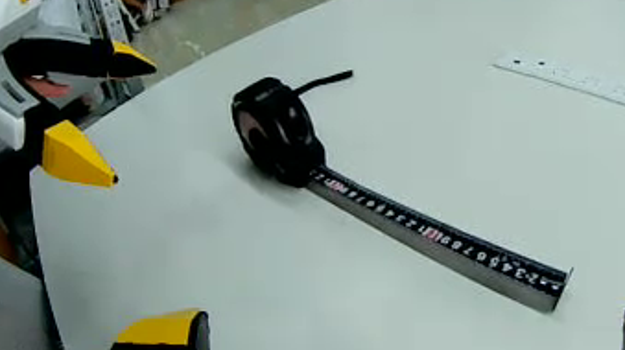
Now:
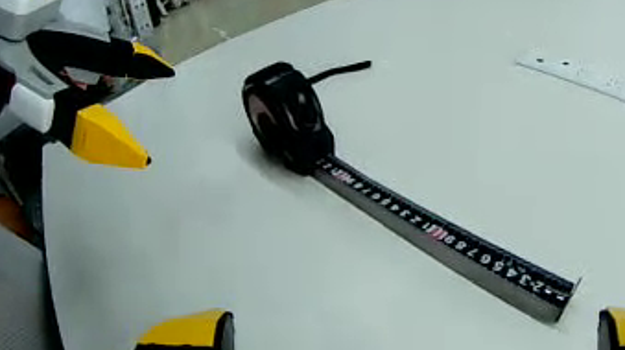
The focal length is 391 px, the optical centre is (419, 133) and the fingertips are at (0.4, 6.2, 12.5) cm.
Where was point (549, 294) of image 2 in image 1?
[545, 285]
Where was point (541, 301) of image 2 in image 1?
[537, 292]
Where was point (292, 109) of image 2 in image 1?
[283, 123]
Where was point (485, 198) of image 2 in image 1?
[475, 198]
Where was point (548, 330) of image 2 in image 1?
[545, 320]
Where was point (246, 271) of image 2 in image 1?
[240, 280]
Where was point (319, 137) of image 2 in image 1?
[311, 149]
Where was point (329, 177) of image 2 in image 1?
[322, 188]
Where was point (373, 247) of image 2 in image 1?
[368, 252]
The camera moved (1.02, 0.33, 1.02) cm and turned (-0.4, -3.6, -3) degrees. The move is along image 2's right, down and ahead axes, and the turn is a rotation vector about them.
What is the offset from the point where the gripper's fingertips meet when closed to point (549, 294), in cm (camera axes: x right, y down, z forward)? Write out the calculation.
Match in image 1: (545, 285)
Lens distortion: too large to triangulate
Depth ≈ 21.2 cm
Right of the camera ≈ 7.8 cm
Down from the camera ≈ 9.8 cm
Offset = (right, down, depth) - fingertips = (7.8, 9.8, 21.2) - (0.4, 6.2, 12.5) = (7.4, 3.6, 8.7) cm
Between the fingers? no
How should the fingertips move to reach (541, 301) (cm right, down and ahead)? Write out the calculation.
Match in image 1: (537, 292)
Lens distortion: too large to triangulate
Depth ≈ 21.0 cm
Right of the camera ≈ 7.2 cm
Down from the camera ≈ 10.1 cm
Offset = (right, down, depth) - fingertips = (7.2, 10.1, 21.0) - (0.4, 6.2, 12.5) = (6.8, 3.9, 8.5) cm
Between the fingers? no
